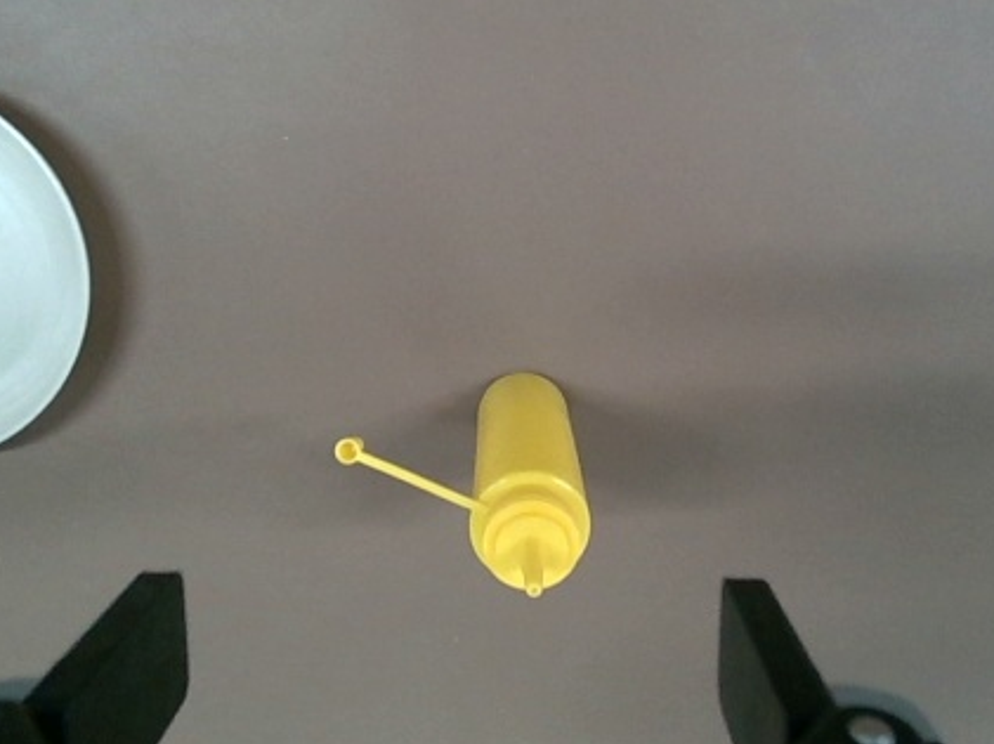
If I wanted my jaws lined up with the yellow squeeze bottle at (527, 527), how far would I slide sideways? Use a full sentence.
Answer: The lateral offset of the yellow squeeze bottle at (527, 527) from the gripper fingertips is 1.5 cm to the right.
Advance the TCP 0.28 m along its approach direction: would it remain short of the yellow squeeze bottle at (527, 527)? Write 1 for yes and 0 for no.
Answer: 0
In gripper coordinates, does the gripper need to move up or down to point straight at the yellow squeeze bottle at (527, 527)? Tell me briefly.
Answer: Shift down.
